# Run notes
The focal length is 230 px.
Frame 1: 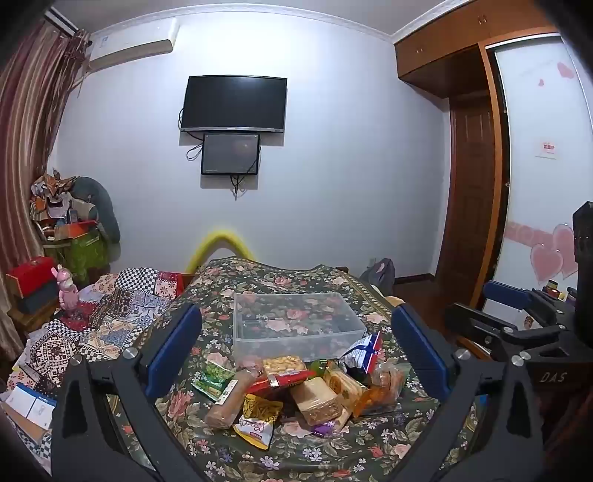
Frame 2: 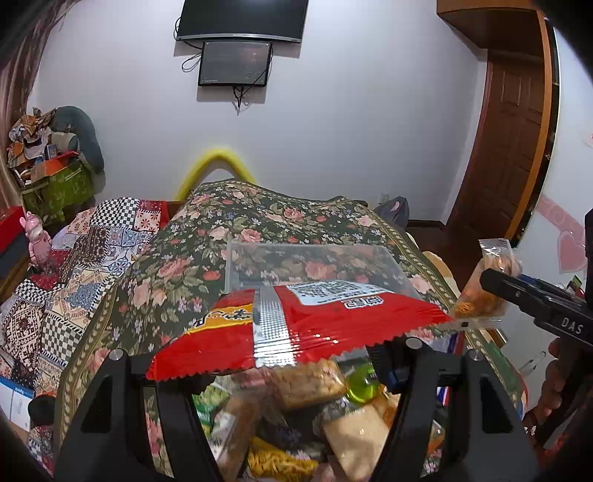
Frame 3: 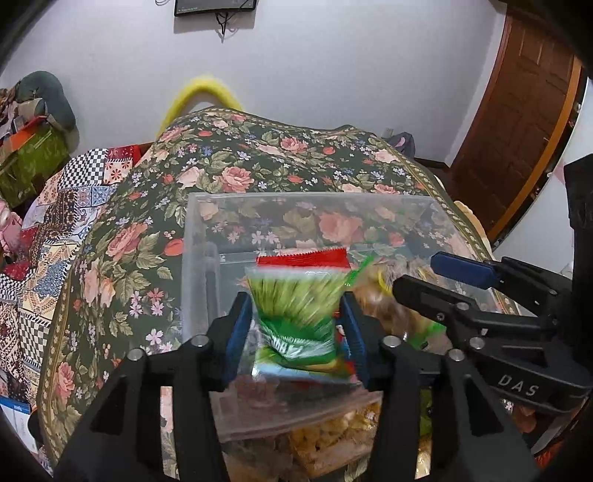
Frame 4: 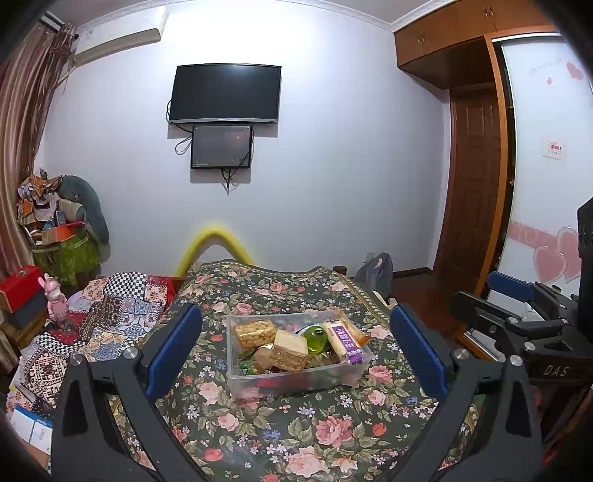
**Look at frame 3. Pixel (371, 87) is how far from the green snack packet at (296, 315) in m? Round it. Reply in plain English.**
Somewhere around 1.6 meters.

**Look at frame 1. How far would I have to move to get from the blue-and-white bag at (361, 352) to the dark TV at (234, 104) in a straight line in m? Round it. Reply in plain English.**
It's about 1.6 meters.

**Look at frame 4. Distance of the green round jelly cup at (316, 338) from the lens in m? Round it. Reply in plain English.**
Looks like 0.4 meters.

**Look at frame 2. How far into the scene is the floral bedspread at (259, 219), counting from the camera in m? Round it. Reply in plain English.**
Somewhere near 0.5 meters.

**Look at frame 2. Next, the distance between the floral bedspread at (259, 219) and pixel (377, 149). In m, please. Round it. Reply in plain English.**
Straight line: 1.4 meters.

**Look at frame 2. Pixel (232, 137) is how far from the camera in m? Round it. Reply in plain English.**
It's 1.3 meters away.

